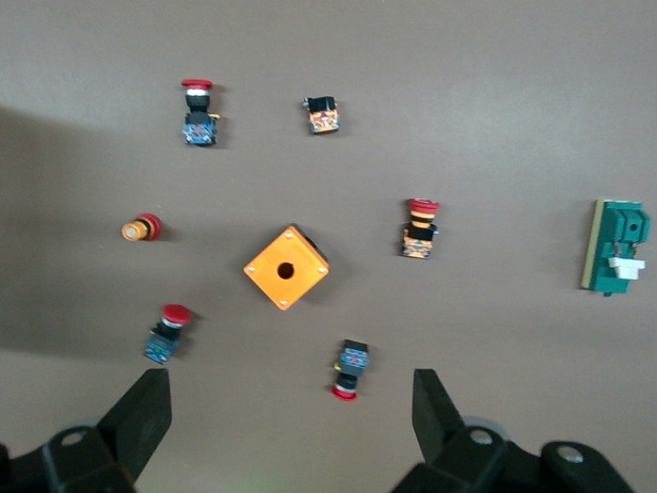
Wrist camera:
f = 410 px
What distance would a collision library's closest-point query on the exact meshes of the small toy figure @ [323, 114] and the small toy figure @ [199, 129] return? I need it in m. 0.105 m
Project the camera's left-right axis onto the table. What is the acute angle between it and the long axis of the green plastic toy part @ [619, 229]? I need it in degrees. 86 deg
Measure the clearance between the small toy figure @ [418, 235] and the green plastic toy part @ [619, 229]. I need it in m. 0.209 m
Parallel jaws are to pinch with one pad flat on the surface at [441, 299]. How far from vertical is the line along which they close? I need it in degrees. 0 deg
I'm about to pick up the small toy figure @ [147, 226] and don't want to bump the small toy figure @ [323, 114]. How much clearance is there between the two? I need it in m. 0.237 m
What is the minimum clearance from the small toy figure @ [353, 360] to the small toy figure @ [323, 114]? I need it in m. 0.284 m
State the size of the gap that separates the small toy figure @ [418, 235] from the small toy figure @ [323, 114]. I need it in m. 0.129 m
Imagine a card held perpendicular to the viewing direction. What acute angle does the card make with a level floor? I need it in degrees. 12 deg
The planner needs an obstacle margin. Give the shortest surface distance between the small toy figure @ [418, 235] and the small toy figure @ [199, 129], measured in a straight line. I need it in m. 0.259 m
